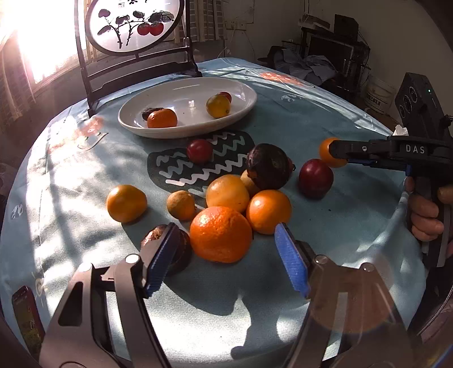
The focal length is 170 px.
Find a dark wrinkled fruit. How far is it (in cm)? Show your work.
Position in the image: (268, 165)
Opposite edges: (251, 150), (285, 183)
Size in the image = √((285 - 251)² + (183 - 150)²) = 47 px
Actual size ≈ 4.2 cm
Distance = focal length · actual size / size in the image = 170 · 4.2 / 47 = 15.2 cm
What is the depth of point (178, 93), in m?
0.36
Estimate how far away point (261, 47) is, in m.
1.15
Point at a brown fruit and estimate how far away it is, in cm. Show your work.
Position in the image: (181, 204)
Opposite edges: (177, 190), (184, 221)
Size in the image = √((184 - 177)² + (221 - 190)²) = 32 px
Actual size ≈ 2.9 cm
Distance = focal length · actual size / size in the image = 170 · 2.9 / 32 = 15.4 cm
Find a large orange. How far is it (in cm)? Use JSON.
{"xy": [220, 233], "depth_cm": 10.8}
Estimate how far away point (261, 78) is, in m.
0.44
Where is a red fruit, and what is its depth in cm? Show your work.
Position in the image: (199, 151)
Opposite edges: (186, 151), (213, 151)
Size in the image = 213 - 186 = 27 px
Actual size ≈ 3.1 cm
Distance = focal length · actual size / size in the image = 170 · 3.1 / 27 = 19.5 cm
